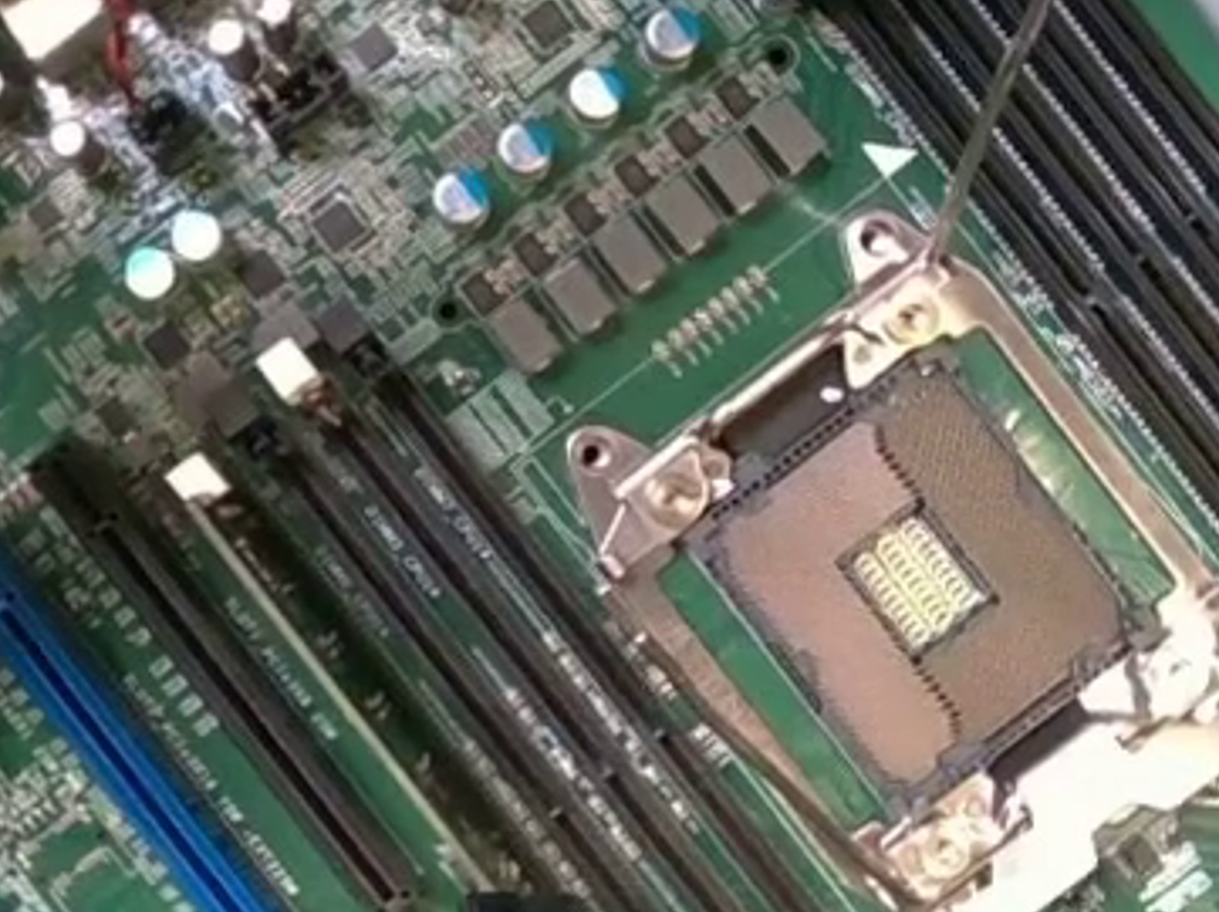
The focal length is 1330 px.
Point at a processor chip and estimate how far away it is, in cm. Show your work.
Location: (903, 559)
Edges: (814, 447), (1029, 729)
Size in the image = √((1029 − 814)² + (729 − 447)²) = 355 px
Actual size ≈ 5.6 cm
Distance from the camera = focal length × actual size ÷ size in the image = 1330 × 5.6 ÷ 355 = 21.0 cm
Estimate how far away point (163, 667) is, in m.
0.215
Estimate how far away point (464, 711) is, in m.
0.210
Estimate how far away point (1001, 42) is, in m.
0.210
